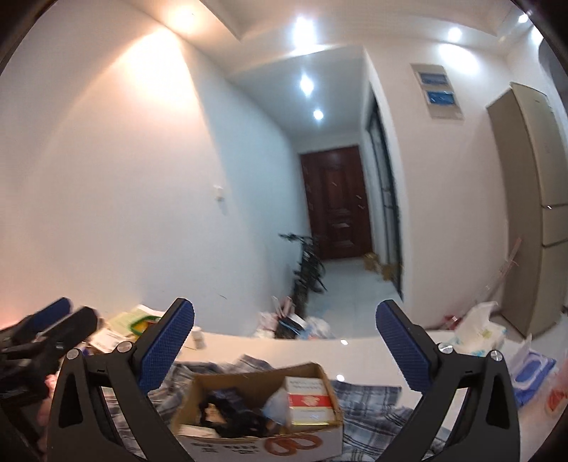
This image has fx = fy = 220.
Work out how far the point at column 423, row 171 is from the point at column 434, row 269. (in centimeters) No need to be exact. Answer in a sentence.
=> Taking depth into account, the point at column 423, row 171 and the point at column 434, row 269 are 69 cm apart.
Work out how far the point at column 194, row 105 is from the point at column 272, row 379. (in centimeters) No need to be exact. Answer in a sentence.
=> Taking depth into account, the point at column 194, row 105 and the point at column 272, row 379 are 152 cm apart.
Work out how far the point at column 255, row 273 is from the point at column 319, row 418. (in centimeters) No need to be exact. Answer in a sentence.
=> Taking depth into account, the point at column 255, row 273 and the point at column 319, row 418 are 169 cm apart.
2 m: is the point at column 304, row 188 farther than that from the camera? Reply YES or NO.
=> YES.
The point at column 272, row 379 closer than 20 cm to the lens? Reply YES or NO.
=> NO.
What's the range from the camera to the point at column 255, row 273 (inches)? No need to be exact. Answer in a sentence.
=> The point at column 255, row 273 sits 73 in from the camera.
